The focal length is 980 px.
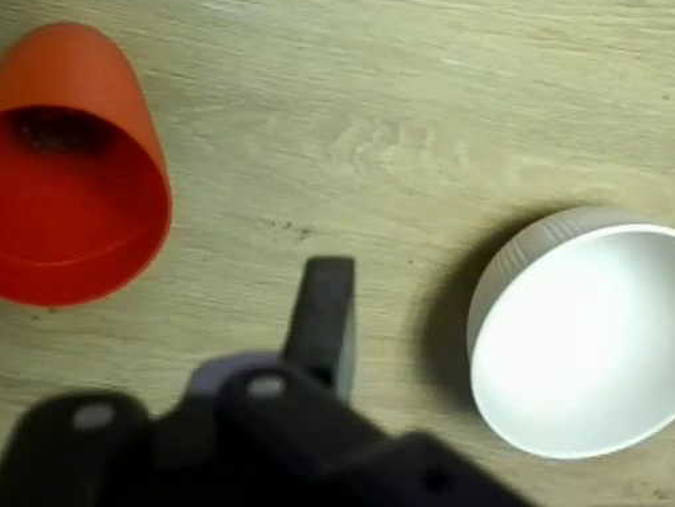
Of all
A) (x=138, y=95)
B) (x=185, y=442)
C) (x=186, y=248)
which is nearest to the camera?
(x=185, y=442)

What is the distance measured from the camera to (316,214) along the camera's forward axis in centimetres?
51.4

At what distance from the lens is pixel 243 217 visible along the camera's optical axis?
0.507 metres

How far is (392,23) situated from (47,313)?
228 millimetres

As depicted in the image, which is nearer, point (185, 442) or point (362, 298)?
point (185, 442)

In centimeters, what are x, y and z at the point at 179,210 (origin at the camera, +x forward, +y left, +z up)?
(49.9, 7.8, 2.2)

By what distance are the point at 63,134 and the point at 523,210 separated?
0.808 ft

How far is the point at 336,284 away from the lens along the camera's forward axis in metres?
0.148

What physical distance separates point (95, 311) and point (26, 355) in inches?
1.71

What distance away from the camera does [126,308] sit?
0.519 m

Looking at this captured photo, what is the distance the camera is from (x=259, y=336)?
544 mm

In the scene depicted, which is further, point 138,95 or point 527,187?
point 527,187

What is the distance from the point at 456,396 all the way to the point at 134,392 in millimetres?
187

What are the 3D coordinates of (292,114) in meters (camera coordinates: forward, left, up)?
(0.486, 0.022, 0.069)

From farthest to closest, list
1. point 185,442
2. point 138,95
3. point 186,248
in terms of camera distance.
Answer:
point 186,248 > point 138,95 > point 185,442

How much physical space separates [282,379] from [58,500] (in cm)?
3.0

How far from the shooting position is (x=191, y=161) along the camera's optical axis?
0.487 metres

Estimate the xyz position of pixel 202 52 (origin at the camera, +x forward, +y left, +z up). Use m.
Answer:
(0.463, 0.063, 0.094)

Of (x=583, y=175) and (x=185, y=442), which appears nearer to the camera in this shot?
(x=185, y=442)

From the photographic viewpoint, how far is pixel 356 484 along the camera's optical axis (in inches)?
3.65

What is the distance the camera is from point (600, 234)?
1.636ft

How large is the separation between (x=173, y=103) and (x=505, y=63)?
167 millimetres

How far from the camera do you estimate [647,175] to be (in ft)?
1.762
